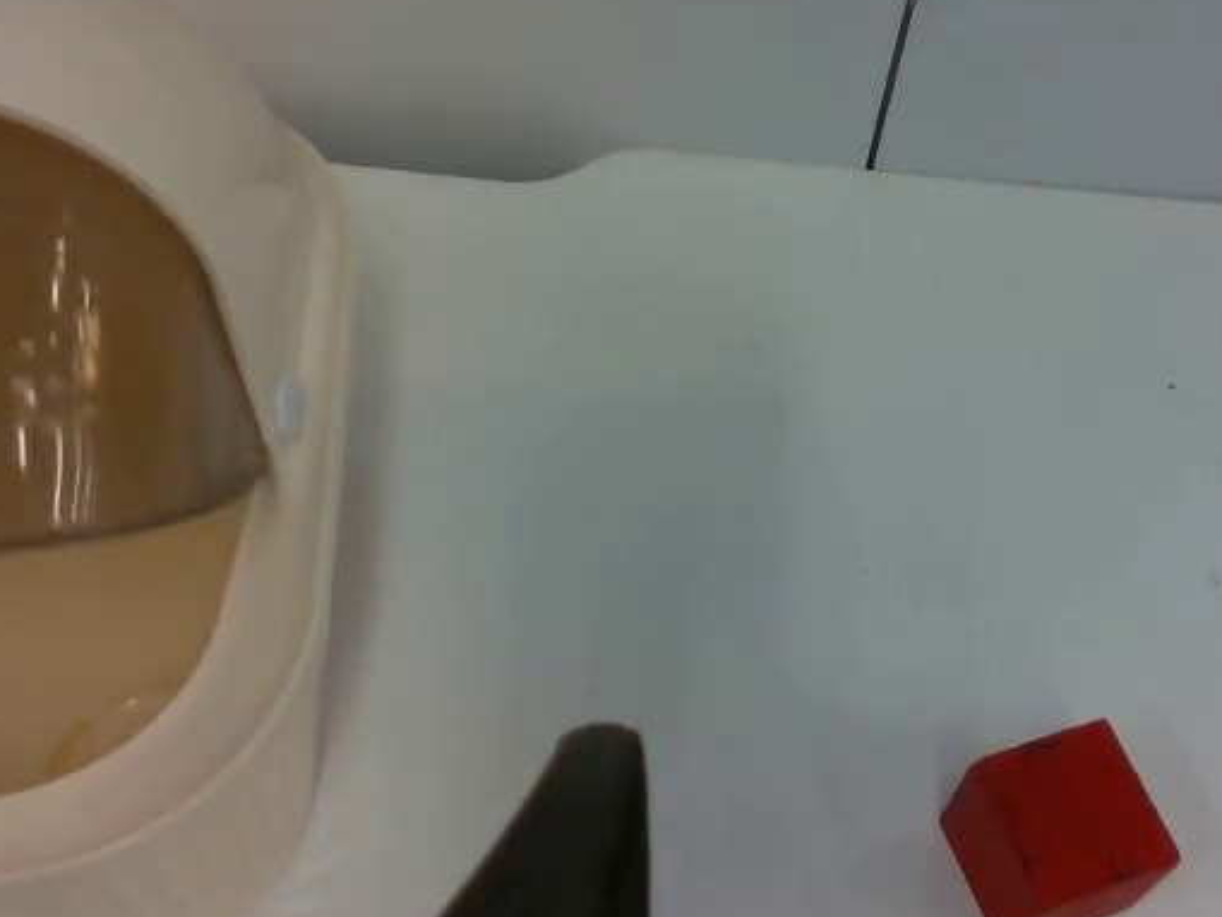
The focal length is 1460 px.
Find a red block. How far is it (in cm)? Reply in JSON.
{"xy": [1057, 834], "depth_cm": 45.3}
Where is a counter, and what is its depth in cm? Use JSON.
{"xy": [1028, 488], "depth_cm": 59.5}
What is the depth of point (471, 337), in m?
0.616
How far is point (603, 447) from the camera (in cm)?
58.8
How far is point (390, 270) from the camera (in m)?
0.634
